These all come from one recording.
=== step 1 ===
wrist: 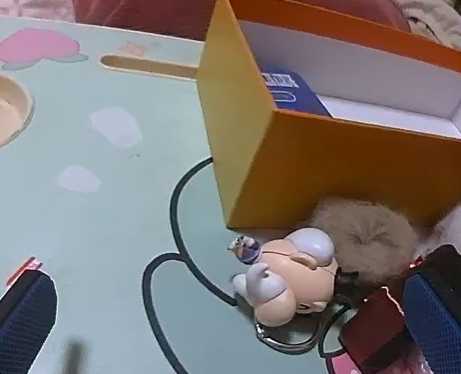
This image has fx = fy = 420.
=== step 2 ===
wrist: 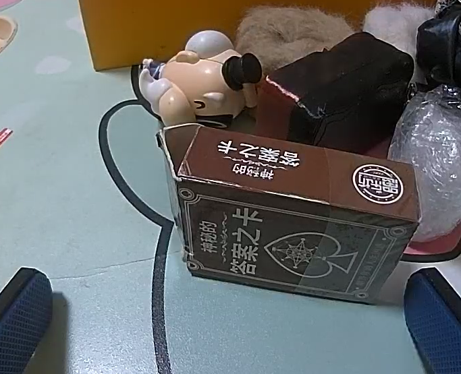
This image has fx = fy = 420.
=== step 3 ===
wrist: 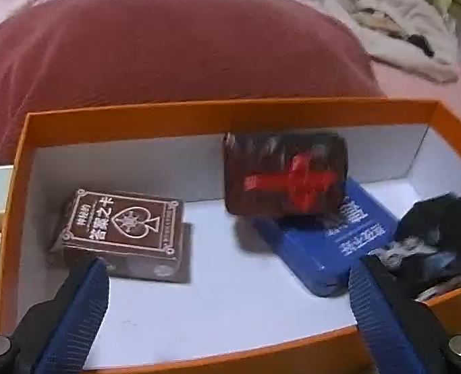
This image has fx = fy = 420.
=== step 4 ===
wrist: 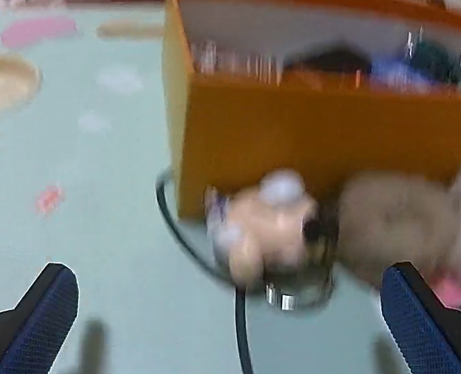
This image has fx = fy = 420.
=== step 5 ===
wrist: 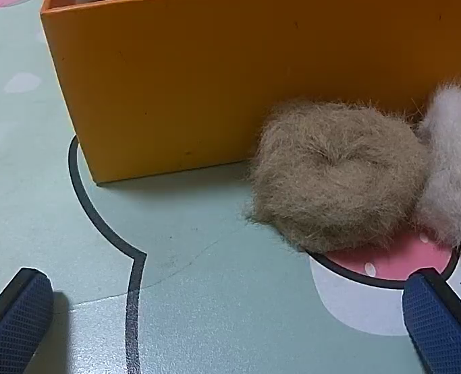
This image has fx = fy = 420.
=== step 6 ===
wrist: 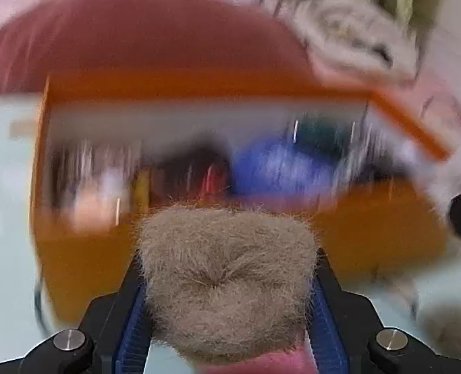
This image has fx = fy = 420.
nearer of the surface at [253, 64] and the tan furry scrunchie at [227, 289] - the tan furry scrunchie at [227, 289]
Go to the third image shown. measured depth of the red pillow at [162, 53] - 0.271 m
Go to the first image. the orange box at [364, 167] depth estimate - 0.179 m
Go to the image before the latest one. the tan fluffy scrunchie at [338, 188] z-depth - 0.110 m
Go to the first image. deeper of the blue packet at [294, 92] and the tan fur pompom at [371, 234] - the blue packet
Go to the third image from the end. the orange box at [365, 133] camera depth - 0.147 m
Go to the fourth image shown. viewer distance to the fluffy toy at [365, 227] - 0.148 m
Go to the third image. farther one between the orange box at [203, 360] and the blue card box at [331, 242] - the blue card box
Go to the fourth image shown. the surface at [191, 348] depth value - 0.132 m
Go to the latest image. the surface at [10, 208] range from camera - 0.234 m
